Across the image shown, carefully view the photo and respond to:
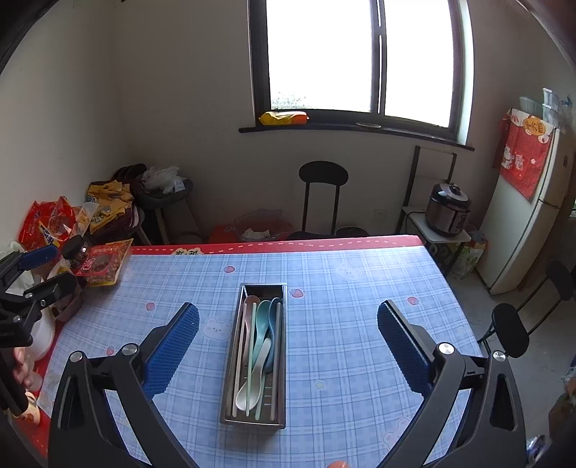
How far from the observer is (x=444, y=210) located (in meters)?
1.010

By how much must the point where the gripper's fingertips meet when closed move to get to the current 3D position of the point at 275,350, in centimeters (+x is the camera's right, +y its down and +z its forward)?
(-2.0, 15.6, 22.0)

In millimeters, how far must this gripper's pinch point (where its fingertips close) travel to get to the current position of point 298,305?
343

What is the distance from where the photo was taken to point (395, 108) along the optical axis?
1120mm

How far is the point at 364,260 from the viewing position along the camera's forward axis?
55.2 cm

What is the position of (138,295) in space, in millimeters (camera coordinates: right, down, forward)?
(-384, 147, 468)

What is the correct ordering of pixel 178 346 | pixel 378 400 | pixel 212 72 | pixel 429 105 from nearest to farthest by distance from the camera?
pixel 178 346 → pixel 378 400 → pixel 212 72 → pixel 429 105

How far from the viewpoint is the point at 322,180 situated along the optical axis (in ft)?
3.560

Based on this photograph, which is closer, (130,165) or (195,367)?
(195,367)

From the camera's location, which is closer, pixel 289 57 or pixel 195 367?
pixel 195 367

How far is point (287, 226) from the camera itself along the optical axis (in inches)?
53.20

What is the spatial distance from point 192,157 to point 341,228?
3.469 ft

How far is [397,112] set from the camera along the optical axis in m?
1.138

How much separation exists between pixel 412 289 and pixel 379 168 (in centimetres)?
98.2

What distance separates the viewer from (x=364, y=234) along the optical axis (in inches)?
54.54

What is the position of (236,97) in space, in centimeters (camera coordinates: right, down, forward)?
(-26.3, -74.0, 96.5)

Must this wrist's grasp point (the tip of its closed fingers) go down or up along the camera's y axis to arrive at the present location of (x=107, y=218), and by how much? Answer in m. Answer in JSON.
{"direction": "up", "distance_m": 0.124}

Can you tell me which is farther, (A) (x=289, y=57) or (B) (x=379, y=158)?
(B) (x=379, y=158)

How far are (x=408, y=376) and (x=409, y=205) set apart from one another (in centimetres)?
157.2

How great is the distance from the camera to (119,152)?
3.233ft

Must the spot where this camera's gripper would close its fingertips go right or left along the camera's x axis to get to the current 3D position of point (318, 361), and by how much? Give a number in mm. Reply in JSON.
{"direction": "right", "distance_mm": 55}

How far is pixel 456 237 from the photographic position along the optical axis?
1.075 m

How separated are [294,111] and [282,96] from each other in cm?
12.6

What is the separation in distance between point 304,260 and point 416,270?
30.1 centimetres

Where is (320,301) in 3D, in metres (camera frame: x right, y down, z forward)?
(0.072, 0.135, 0.460)

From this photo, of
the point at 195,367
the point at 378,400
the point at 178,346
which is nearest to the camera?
the point at 178,346

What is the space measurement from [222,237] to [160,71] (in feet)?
3.532
